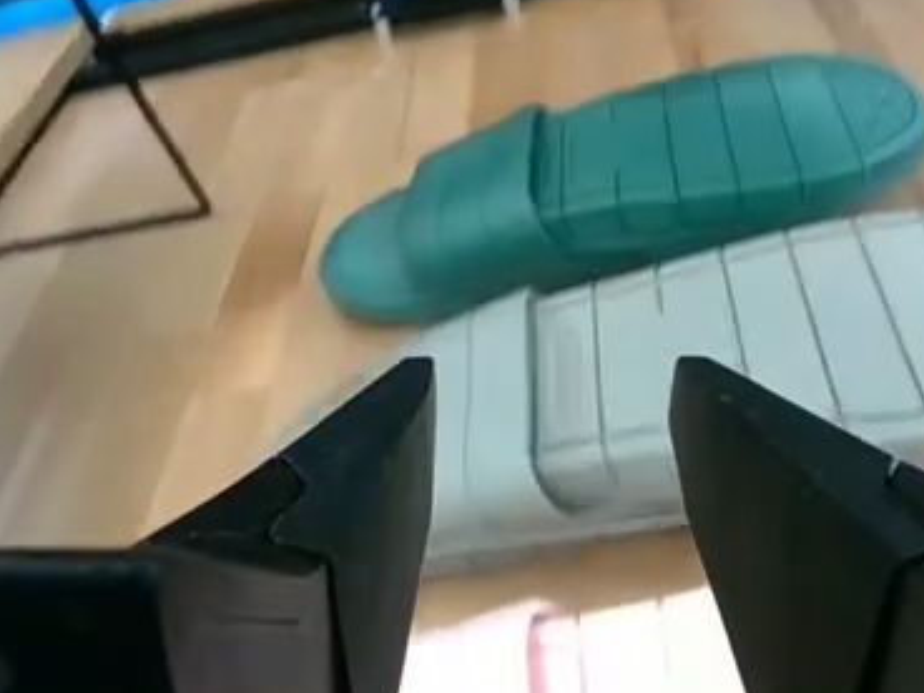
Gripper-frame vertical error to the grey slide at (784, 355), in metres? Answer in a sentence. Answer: You'd move 0.074 m down.
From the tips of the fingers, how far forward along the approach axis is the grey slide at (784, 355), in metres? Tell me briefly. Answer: About 0.163 m.
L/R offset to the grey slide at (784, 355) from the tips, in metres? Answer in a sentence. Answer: It comes to 0.102 m right.
